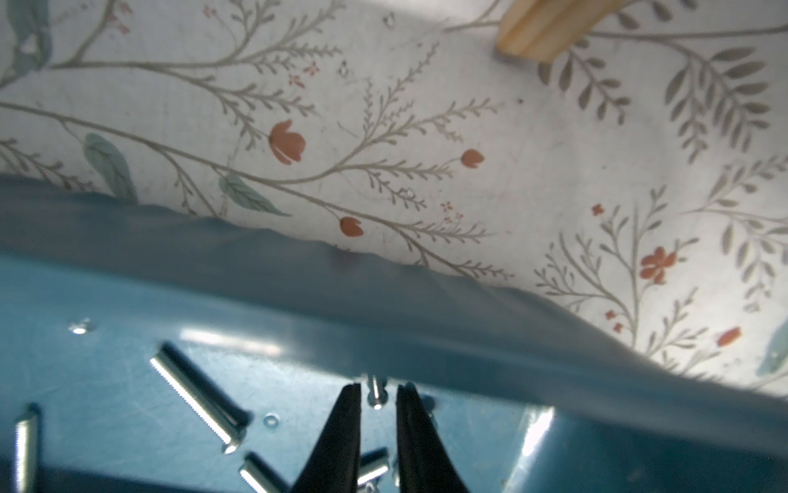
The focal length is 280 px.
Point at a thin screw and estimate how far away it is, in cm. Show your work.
Position in the image: (231, 434)
Edge pixels: (160, 350), (238, 447)
Span in the image = sqrt((238 - 160)^2 + (447 - 350)^2) = 124 px
True span ≈ 4.6 cm
Depth = focal length * true span / span in the image = 280 * 4.6 / 124 = 10.4 cm
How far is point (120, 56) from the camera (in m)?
0.082
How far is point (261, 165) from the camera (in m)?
0.091
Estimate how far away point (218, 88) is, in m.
0.086
